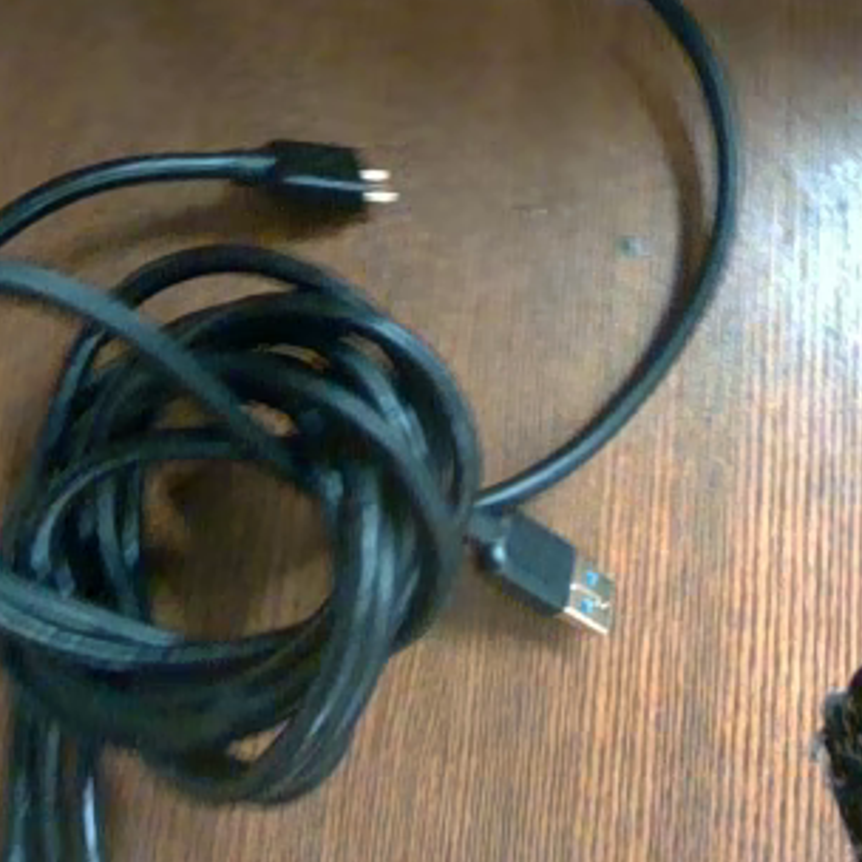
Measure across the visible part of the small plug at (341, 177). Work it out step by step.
True size ≈ 2.6 cm
Opposite edges: (270, 167), (388, 184)
Size in the image = √((388 − 270)² + (184 − 167)²) = 119 px
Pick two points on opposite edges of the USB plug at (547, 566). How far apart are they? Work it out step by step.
True size ≈ 1.4 cm
Opposite edges: (525, 599), (565, 540)
Size in the image = √((565 − 525)² + (599 − 540)²) = 71 px
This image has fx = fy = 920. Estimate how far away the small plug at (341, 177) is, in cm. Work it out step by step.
Depth = focal length × true size ÷ size in the image = 920 × 2.6 ÷ 119 = 20.1 cm
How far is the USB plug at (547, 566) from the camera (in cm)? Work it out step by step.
Depth = focal length × true size ÷ size in the image = 920 × 1.4 ÷ 71 = 18.1 cm
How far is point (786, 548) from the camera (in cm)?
19.4
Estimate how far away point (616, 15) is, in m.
0.213
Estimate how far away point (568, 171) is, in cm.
20.7
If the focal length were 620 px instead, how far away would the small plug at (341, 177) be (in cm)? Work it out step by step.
Depth = focal length × true size ÷ size in the image = 620 × 2.6 ÷ 119 = 13.5 cm
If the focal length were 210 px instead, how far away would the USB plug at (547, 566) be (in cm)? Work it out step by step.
Depth = focal length × true size ÷ size in the image = 210 × 1.4 ÷ 71 = 4.1 cm
